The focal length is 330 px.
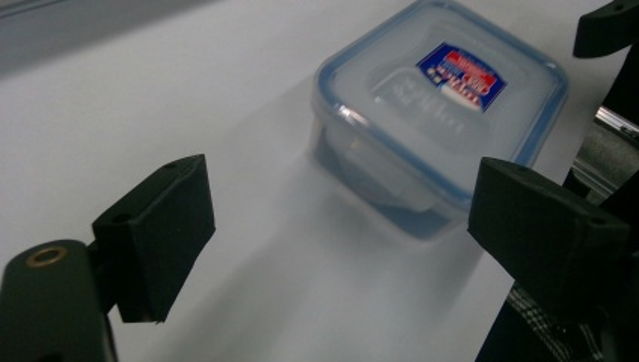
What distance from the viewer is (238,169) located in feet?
0.529

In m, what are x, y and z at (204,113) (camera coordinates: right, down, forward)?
(-0.061, -0.036, 0.175)

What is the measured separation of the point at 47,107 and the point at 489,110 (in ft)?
0.678

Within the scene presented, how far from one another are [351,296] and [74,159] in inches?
5.46

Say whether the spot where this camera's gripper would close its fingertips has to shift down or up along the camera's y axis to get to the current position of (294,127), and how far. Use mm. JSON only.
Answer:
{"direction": "up", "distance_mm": 36}

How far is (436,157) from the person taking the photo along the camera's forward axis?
11.9 centimetres

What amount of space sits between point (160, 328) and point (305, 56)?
0.176 m

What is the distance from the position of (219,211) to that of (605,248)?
5.18 inches

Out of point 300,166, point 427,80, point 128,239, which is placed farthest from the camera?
point 300,166

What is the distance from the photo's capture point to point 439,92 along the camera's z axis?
138 millimetres

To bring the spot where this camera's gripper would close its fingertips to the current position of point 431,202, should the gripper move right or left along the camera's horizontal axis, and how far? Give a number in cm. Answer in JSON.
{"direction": "right", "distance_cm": 3.2}

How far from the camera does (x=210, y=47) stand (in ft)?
0.669

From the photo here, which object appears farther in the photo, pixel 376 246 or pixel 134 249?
pixel 376 246

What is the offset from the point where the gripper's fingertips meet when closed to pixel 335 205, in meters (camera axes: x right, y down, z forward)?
(-0.002, 0.006, 0.049)

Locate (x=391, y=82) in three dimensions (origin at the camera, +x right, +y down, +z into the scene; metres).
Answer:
(0.031, -0.041, 0.136)

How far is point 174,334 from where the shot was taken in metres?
0.118

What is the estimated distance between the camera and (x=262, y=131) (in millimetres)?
177

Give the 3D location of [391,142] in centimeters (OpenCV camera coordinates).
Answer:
(2.7, -1.4, 12.0)

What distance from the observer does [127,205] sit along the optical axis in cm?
7.2

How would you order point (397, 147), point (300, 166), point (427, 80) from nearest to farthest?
point (397, 147) → point (427, 80) → point (300, 166)

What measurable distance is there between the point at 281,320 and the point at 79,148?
0.397 ft

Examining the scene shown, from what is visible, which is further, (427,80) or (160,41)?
(160,41)

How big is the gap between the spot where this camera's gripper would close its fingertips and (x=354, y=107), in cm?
3.7

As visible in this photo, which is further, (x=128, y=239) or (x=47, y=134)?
(x=47, y=134)

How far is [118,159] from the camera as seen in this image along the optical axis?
151mm

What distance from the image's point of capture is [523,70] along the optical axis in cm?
16.1

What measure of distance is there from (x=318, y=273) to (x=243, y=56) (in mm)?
143
